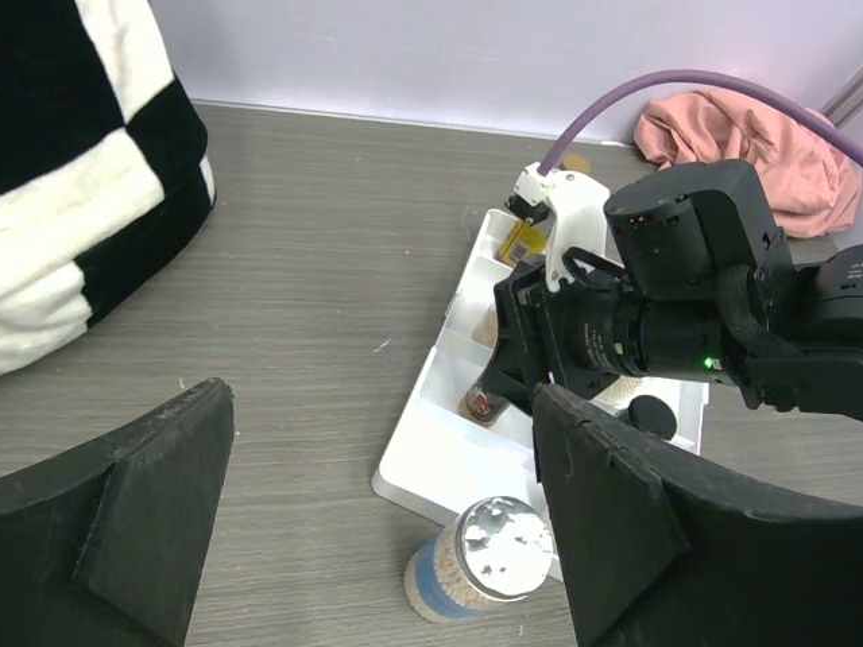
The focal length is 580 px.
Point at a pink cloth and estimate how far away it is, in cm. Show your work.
Position in the image: (707, 124)
Edge pixels: (649, 102), (854, 210)
Size in the image = √((854 - 649)² + (210 - 102)²) = 232 px
Actual size ≈ 31.7 cm
Distance from the camera = focal length × actual size / size in the image = 580 × 31.7 / 232 = 79.2 cm
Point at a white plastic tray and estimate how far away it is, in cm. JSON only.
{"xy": [452, 464], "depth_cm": 51.3}
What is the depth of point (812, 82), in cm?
80.4
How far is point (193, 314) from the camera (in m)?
0.540
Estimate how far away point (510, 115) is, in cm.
78.9
